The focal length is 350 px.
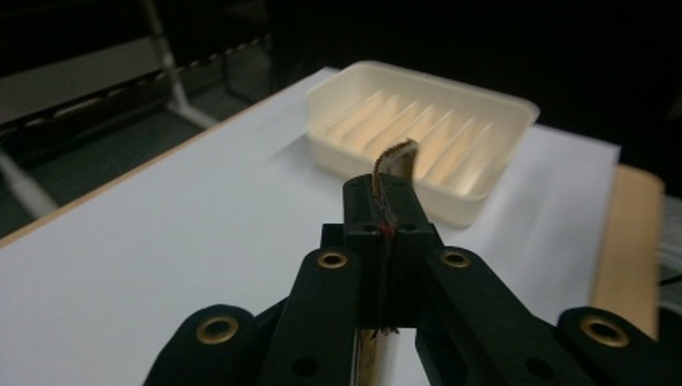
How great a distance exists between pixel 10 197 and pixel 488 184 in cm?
179.3

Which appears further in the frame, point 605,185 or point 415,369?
point 605,185

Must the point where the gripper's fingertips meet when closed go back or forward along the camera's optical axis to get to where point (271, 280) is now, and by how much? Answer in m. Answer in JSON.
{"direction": "forward", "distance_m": 0.211}

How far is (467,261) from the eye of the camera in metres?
0.07

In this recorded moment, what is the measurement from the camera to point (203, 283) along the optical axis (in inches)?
12.69

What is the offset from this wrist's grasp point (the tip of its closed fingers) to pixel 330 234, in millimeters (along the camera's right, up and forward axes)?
(-12, -3, -22)

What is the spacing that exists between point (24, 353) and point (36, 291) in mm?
62

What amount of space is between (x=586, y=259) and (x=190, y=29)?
2457mm

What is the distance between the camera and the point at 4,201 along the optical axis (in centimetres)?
136.2

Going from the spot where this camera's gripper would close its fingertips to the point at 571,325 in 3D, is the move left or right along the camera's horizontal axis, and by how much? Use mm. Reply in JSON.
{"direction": "right", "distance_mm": 28}

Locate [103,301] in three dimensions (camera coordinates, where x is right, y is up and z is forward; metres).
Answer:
(-0.212, -0.096, 0.308)

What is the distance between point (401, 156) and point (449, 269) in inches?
2.07

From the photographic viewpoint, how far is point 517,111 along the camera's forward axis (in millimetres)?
387

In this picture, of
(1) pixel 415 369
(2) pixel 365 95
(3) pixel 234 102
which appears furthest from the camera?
(3) pixel 234 102

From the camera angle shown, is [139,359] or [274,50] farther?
[274,50]

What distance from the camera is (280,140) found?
1.639 ft

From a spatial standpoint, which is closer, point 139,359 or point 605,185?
point 139,359

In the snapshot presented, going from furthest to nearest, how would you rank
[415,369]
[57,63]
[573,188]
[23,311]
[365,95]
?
1. [57,63]
2. [365,95]
3. [573,188]
4. [23,311]
5. [415,369]

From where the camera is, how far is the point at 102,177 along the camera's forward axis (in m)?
1.48

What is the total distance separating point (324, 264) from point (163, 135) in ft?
6.20

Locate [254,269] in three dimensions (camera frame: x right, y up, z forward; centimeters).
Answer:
(-8.3, -7.3, 33.4)

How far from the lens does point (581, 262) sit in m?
0.34

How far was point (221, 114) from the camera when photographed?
72.47 inches

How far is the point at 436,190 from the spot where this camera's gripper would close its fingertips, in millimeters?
246

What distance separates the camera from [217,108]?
6.205 feet

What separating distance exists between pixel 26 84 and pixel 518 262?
1.79 m

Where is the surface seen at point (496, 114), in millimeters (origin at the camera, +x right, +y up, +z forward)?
(179, 91, 403)
